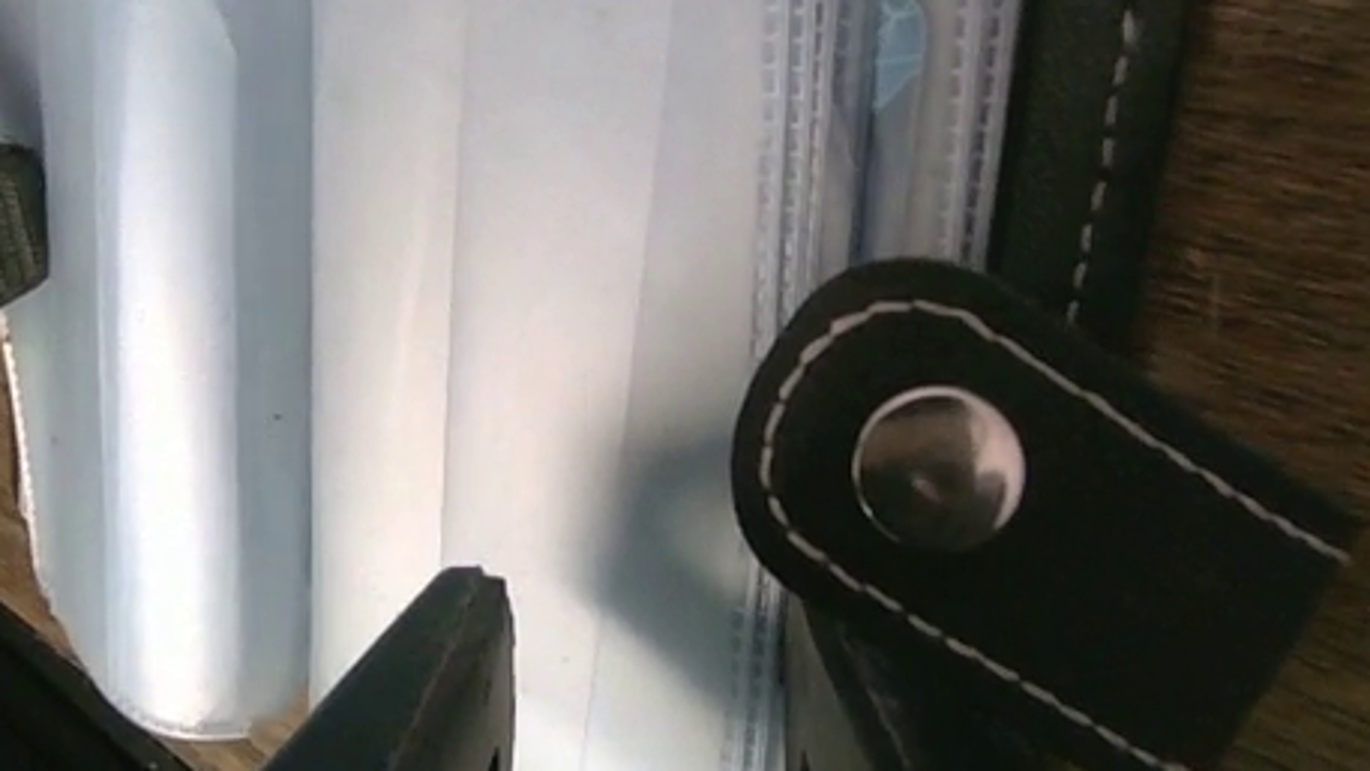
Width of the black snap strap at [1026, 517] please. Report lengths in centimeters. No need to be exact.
roughly 2 cm

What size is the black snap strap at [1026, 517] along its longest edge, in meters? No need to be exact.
I make the black snap strap at [1026, 517] about 0.03 m.

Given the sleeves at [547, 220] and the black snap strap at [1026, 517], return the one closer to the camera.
The black snap strap sits closer.

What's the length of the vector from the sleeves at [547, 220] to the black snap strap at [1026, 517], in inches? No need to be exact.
Around 2 in.

